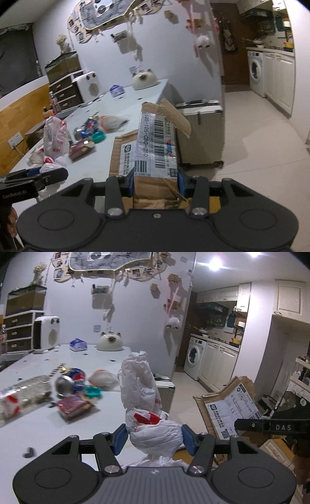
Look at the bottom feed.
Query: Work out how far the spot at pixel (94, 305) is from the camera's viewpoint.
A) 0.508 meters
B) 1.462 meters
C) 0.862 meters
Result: C
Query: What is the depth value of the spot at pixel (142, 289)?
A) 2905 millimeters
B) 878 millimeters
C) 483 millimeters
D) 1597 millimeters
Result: B
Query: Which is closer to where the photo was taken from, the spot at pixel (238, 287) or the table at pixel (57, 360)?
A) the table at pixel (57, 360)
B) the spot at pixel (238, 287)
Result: A
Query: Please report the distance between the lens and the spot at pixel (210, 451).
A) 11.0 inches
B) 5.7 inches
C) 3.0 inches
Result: C
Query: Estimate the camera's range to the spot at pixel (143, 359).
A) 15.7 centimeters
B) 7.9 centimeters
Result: A
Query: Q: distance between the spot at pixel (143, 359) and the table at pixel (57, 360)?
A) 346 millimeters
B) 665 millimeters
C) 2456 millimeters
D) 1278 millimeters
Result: B
